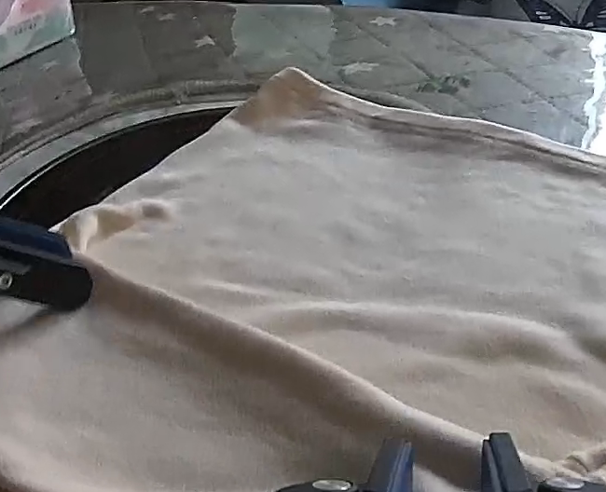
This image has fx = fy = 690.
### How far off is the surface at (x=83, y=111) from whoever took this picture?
about 45.5 centimeters

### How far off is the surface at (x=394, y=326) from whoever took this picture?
about 23.7 centimeters

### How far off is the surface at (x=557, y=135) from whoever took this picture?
about 35.7 centimeters

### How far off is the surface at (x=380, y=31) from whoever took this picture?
about 53.1 centimeters

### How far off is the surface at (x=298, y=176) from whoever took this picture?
about 34.1 centimeters

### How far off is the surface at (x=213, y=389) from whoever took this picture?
about 20.9 centimeters

